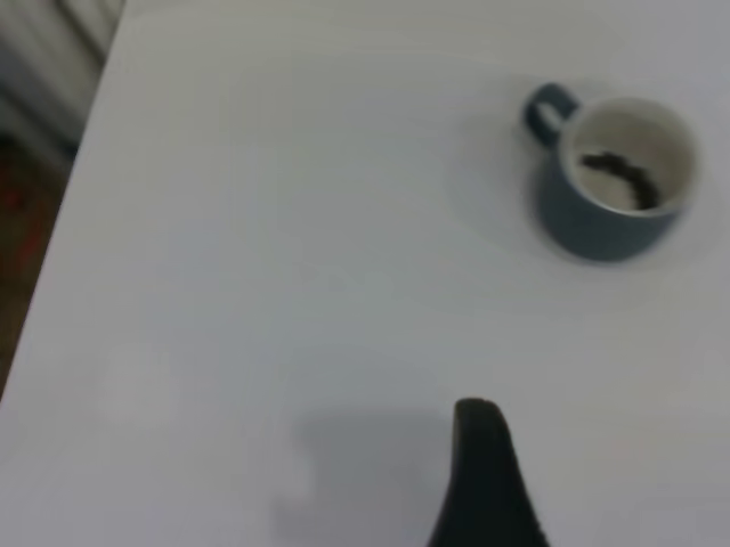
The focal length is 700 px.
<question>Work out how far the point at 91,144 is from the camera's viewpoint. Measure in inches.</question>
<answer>21.5 in or so.</answer>
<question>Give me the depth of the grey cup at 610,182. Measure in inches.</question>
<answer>It's 18.5 in away.</answer>
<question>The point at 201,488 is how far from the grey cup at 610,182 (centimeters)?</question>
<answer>approx 34.6 cm</answer>
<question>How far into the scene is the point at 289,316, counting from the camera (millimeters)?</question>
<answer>It's 502 mm away.</answer>
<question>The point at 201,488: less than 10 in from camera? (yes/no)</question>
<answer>no</answer>
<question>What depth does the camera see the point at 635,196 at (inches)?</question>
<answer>Around 18.1 in.</answer>
